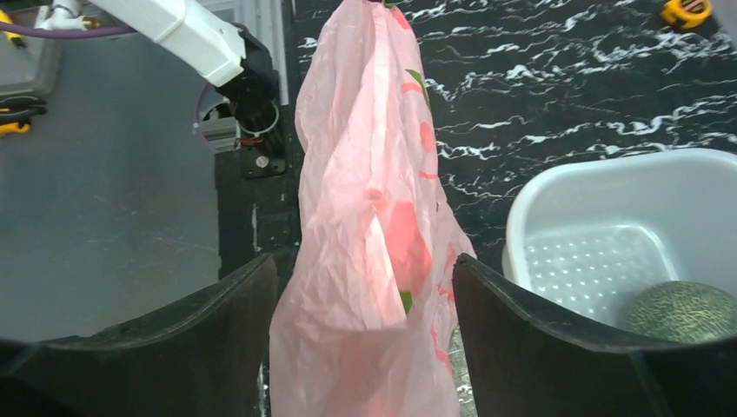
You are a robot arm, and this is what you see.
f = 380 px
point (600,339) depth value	3 inches
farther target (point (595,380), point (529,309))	Point (529,309)
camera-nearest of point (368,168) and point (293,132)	Point (368,168)
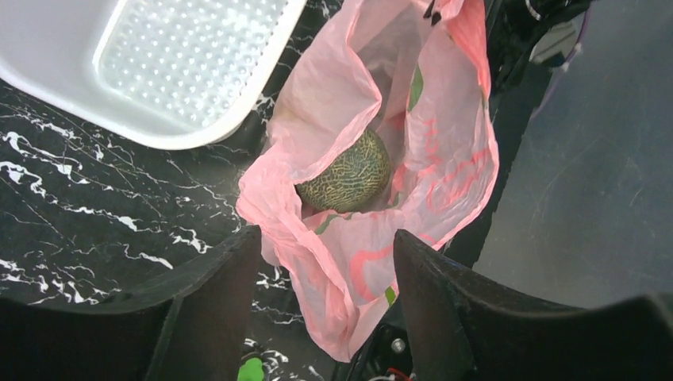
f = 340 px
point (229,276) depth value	4 inches
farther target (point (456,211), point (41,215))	Point (41,215)
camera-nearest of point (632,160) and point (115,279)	Point (115,279)
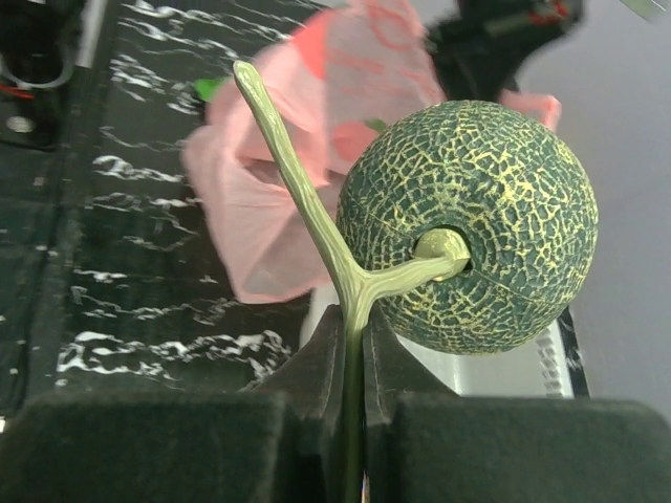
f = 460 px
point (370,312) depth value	5 inches
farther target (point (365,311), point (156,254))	Point (156,254)
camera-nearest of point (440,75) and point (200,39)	Point (440,75)
